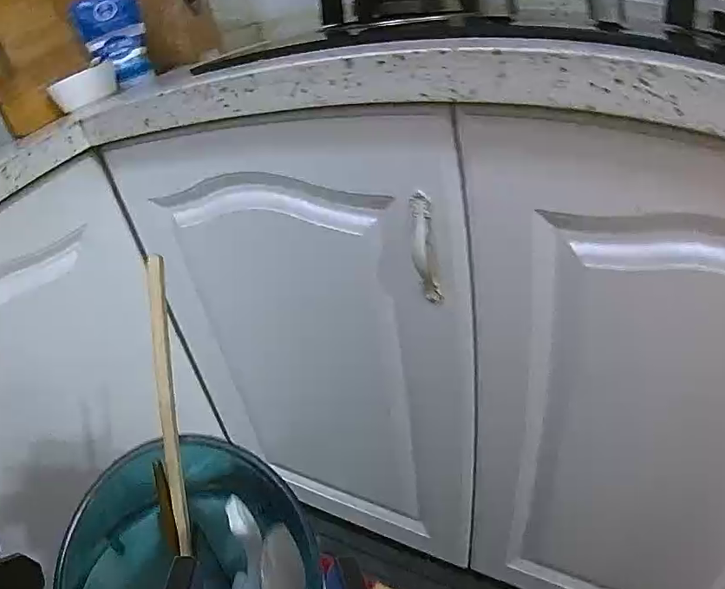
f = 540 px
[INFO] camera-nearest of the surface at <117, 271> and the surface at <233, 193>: the surface at <233, 193>
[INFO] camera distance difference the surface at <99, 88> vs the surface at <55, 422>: 138mm
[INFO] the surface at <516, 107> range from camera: 371mm
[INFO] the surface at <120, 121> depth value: 532mm
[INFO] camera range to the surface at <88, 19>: 747mm
